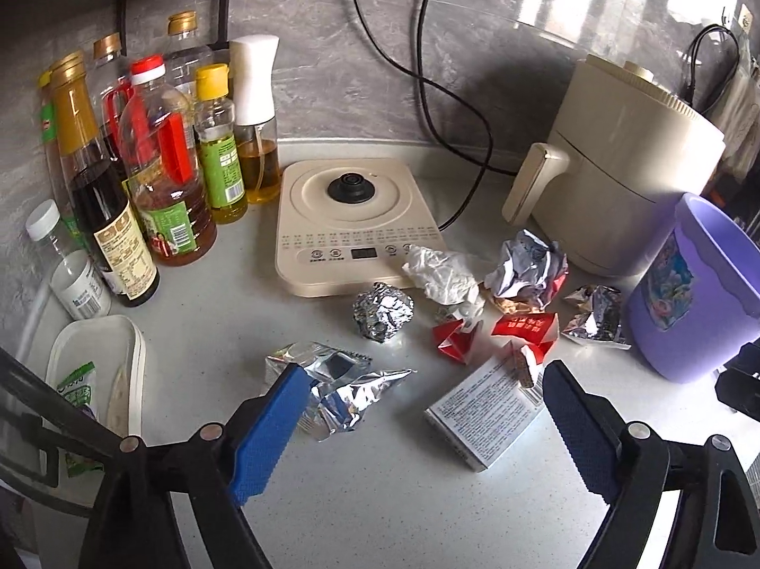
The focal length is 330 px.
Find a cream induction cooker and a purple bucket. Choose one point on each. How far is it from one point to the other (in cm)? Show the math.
Cream induction cooker: pixel (351, 219), depth ≈ 33.7 cm
Purple bucket: pixel (675, 303), depth ≈ 25.9 cm
Difference across the image ≈ 34.5 cm
Depth difference = 33.7 − 25.9 = 7.8 cm
Distance = √(difference across the image² + depth difference²) = √(34.5² + 7.8²) = 35.4 cm
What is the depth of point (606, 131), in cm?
29.4
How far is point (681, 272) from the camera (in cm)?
25.1
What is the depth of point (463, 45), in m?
0.346
